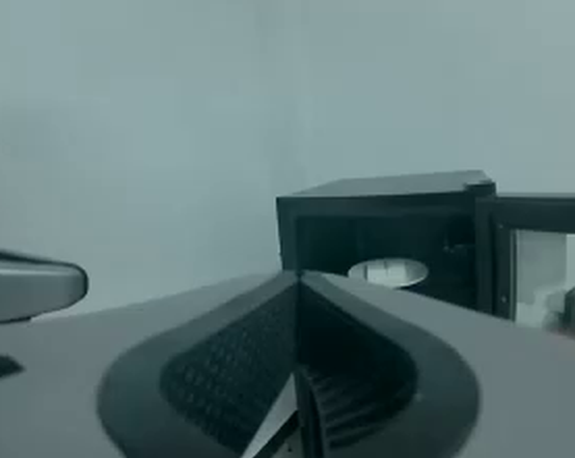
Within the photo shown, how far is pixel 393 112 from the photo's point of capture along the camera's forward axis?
0.885 metres

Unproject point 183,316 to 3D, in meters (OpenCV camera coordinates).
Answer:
(-0.028, 0.024, 0.087)

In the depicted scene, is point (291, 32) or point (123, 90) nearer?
point (123, 90)

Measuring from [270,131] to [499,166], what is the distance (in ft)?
2.511

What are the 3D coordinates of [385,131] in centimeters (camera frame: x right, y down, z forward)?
(30.7, -29.4, 91.6)

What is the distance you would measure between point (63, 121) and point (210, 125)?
1.391 ft

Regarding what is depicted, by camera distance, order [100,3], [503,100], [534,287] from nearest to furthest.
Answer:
[534,287] → [100,3] → [503,100]

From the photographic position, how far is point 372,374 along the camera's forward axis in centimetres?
8.3

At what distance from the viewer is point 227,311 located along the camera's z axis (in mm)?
94

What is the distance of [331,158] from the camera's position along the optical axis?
1027mm

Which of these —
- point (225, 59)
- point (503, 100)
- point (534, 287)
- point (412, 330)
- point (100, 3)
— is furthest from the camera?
point (225, 59)

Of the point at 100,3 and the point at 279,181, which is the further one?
the point at 279,181

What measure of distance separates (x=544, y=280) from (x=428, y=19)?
81.7 cm

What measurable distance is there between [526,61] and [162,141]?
3.412 ft

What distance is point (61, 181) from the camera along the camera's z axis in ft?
1.920

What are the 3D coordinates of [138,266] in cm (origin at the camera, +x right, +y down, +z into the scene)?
(-35.7, 10.3, 75.2)

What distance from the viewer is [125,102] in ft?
2.207

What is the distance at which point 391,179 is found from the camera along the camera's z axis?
0.738 metres

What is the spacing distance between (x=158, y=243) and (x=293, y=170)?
0.516 meters

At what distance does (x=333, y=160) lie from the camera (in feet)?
3.369

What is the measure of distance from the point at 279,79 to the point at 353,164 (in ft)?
1.347

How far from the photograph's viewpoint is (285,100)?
1.035 metres
